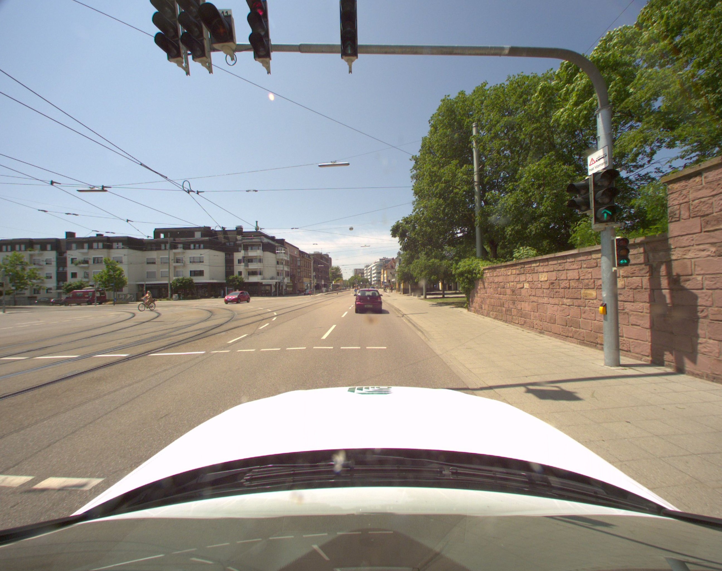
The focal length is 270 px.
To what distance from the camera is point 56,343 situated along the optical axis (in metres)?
9.17

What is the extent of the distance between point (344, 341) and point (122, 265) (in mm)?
64599

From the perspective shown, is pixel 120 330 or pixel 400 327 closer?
pixel 400 327

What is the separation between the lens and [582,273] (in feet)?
19.5

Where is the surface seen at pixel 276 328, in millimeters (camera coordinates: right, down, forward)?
(-3669, 1787, 11108)

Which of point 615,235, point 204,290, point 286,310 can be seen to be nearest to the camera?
point 615,235

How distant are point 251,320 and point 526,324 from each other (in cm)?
1273

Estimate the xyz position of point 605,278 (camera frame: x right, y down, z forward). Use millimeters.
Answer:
(4716, -98, 5318)

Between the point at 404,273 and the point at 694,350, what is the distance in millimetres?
38889

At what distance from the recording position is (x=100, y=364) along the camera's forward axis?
20.4ft

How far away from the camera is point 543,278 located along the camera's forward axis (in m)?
7.26

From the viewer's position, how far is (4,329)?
14.5 m

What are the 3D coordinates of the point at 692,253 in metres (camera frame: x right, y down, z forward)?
(4.64, -0.43, 3.84)

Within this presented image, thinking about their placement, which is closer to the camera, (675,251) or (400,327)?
(675,251)

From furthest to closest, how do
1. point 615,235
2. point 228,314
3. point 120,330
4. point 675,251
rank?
point 228,314
point 120,330
point 615,235
point 675,251

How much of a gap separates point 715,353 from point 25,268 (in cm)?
7537

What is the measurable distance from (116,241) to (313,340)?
65.2m

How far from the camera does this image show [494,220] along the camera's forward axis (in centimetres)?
1414

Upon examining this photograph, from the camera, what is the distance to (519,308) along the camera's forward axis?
847 centimetres

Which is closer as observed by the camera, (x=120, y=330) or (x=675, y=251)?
(x=675, y=251)

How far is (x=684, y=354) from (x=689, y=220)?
6.31 feet

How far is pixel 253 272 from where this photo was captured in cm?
6648

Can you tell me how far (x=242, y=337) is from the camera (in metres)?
9.24
